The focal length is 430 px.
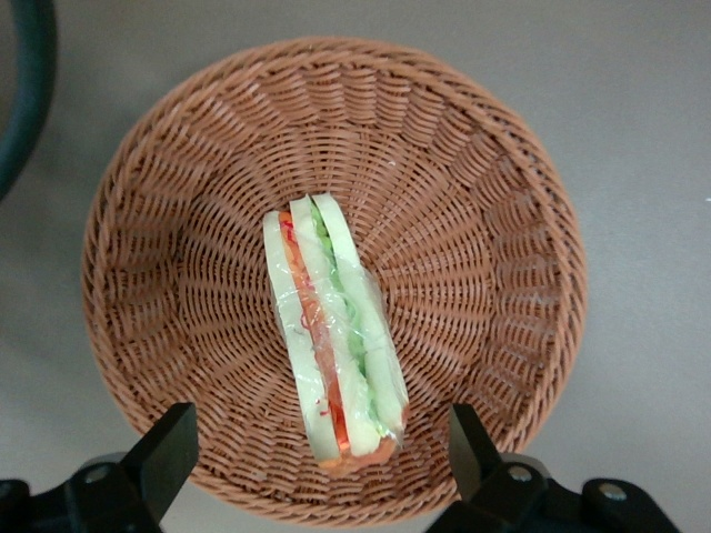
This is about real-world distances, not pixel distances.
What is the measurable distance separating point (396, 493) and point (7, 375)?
30.0 cm

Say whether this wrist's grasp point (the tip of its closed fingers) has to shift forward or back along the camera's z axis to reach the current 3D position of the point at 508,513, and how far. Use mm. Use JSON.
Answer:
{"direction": "back", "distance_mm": 74}

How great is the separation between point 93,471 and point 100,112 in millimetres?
261

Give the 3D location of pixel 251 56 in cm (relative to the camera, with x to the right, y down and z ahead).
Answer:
(-5.6, -11.4, 22.5)

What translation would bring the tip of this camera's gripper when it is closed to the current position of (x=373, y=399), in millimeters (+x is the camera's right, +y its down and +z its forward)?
(19, 6, 34)

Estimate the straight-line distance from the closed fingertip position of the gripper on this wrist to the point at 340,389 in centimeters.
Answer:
3.5

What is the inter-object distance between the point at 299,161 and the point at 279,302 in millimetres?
98

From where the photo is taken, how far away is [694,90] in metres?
0.272

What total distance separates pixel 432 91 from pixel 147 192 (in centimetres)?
17.4

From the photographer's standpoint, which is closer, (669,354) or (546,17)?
(546,17)

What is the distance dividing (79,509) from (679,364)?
1.183 feet

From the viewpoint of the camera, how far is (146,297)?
0.279 m

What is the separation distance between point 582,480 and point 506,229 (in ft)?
0.691

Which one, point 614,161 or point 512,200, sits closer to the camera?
point 512,200

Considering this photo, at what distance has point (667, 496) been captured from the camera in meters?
0.327

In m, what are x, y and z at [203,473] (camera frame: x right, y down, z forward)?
(-0.099, 0.129, 0.274)

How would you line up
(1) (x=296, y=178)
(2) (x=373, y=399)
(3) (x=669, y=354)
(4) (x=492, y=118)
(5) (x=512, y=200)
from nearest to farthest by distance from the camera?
(2) (x=373, y=399), (4) (x=492, y=118), (5) (x=512, y=200), (1) (x=296, y=178), (3) (x=669, y=354)

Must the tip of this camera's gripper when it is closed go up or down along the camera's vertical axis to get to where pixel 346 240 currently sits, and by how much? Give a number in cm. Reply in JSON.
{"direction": "up", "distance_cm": 7.0}

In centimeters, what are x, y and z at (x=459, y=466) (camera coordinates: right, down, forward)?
(3.1, 6.1, 13.3)

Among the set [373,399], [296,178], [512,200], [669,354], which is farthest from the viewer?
[669,354]

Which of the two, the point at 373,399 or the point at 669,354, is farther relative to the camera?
the point at 669,354

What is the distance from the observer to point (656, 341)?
30.4 cm

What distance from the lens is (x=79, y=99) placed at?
284mm

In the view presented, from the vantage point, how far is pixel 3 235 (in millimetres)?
303

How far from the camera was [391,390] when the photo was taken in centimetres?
19.9

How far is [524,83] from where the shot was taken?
0.900 ft

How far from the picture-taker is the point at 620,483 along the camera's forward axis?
0.099m
